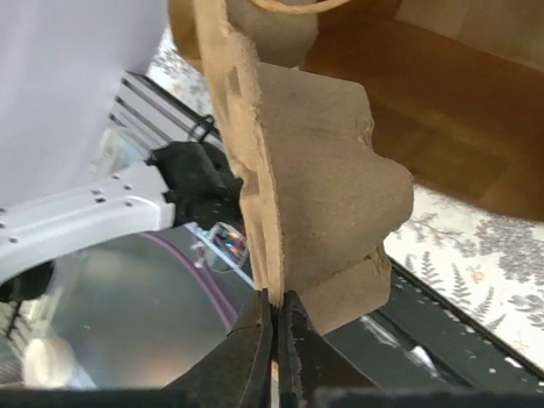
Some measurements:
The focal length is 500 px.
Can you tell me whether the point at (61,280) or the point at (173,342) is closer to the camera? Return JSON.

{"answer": "point at (173,342)"}

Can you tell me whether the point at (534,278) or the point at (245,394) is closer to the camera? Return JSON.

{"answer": "point at (245,394)"}

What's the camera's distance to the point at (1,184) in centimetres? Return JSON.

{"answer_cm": 75.6}

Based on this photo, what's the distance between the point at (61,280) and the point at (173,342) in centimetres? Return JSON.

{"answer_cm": 29.3}

